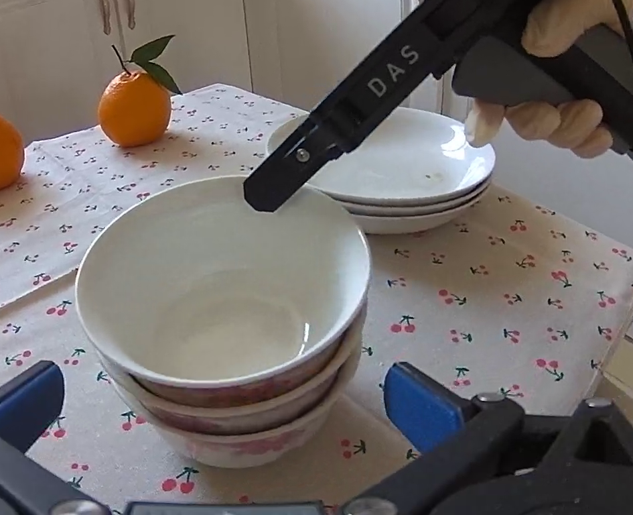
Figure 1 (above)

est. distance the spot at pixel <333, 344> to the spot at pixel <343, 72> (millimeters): 1082
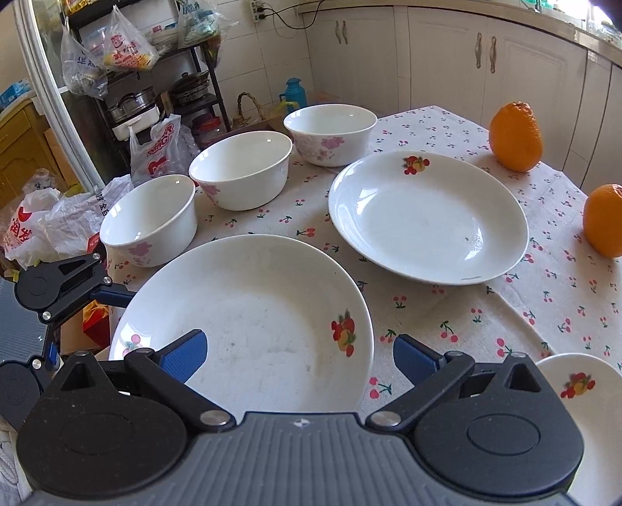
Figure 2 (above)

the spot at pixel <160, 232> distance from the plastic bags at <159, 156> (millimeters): 1060
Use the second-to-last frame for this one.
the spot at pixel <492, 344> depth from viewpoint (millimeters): 274
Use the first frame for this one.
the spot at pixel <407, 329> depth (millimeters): 286
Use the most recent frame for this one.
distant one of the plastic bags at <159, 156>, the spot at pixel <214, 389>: plastic bags at <159, 156>
